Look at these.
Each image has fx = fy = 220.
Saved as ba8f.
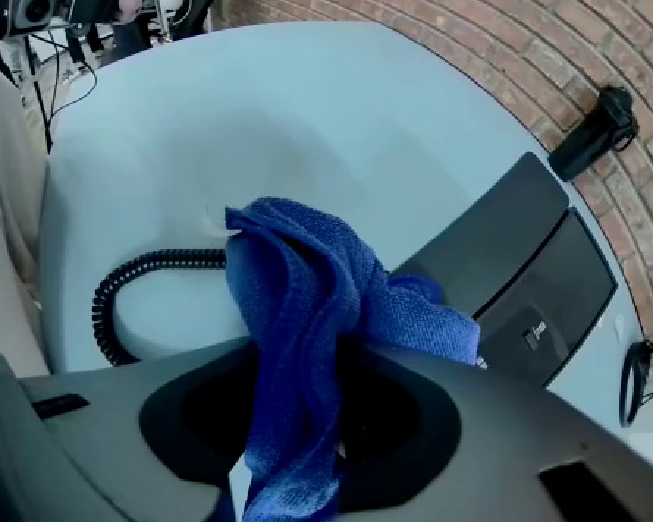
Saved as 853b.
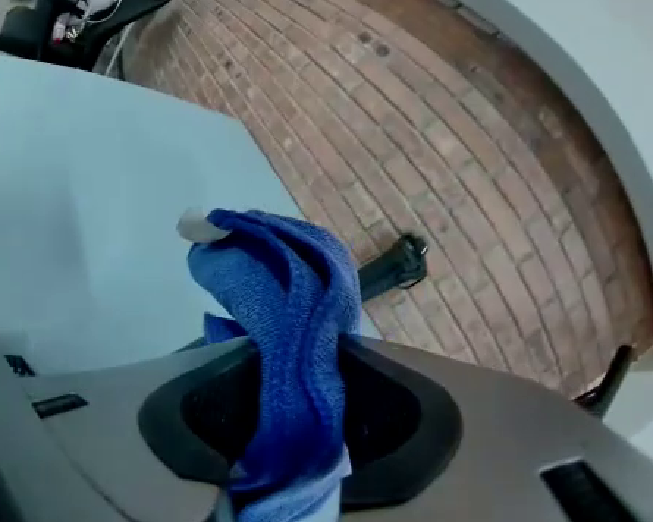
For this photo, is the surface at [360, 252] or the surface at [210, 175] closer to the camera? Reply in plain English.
Going with the surface at [210, 175].

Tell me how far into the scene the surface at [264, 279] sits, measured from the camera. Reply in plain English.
Estimated at 10.4 centimetres.

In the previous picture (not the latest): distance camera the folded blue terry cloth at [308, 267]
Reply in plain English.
It's about 9.5 centimetres away.

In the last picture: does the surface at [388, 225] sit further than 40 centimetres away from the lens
Yes.

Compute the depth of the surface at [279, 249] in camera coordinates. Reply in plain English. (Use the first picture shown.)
Estimated at 9.5 centimetres.

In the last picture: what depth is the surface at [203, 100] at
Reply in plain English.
I'd say 64.9 centimetres.

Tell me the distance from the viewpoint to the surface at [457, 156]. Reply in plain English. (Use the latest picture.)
41.1 centimetres from the camera.

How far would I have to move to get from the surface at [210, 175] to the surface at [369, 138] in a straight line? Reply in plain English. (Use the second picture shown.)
Around 36.7 centimetres, point to point.

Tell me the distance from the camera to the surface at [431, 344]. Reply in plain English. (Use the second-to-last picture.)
Around 8.8 centimetres.

